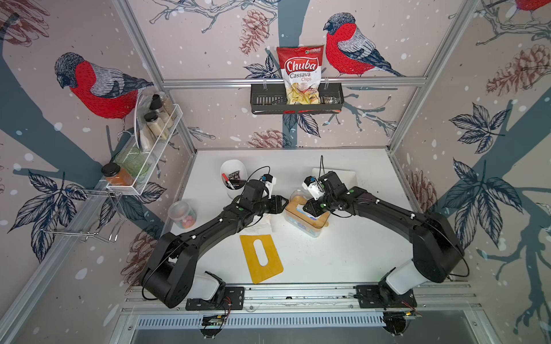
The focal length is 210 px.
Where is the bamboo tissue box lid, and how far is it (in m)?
(295, 200), 0.942 m
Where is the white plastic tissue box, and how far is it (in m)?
(349, 178), 1.031 m
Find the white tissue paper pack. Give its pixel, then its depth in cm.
(262, 226), 85.4 cm
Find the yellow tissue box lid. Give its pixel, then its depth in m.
(258, 273), 0.802 m
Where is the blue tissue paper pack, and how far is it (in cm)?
(296, 222), 89.7 cm
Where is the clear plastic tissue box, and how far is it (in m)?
(296, 222), 0.901 m
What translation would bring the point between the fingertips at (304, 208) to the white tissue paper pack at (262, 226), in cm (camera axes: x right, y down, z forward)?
-17.5, 7.1, -1.4
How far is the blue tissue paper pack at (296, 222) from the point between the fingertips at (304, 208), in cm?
8.0
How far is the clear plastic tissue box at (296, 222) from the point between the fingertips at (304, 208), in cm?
8.5
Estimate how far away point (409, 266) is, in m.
0.531
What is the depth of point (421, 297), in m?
0.758
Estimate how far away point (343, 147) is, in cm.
126.8
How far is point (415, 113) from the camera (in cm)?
105.8
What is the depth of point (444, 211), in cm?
88.9
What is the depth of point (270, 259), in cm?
83.8
